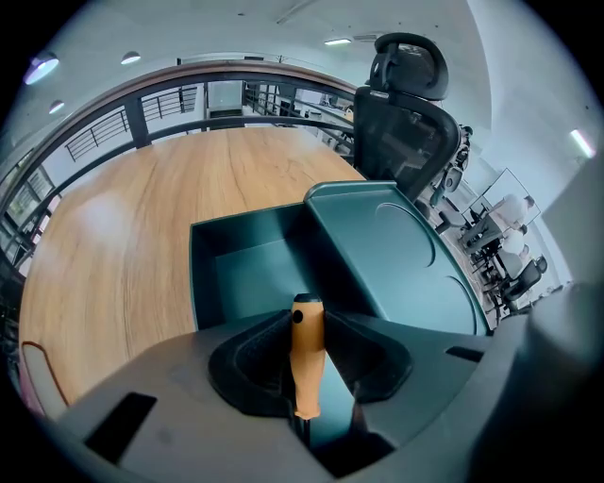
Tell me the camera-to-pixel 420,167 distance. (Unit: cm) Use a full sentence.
From the viewpoint of this photo, pixel 420,167 is 30.7 cm away.
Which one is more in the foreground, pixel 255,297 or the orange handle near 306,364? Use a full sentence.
Pixel 255,297 and the orange handle near 306,364 differ in depth, and the closer of them is the orange handle near 306,364.
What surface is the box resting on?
a light wooden table
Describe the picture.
A gripper holds an orange-handled tool over a dark green box with its lid beside it on a wooden table, with an office chair and people in the background.
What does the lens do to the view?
strong fisheye distortion with dark corners
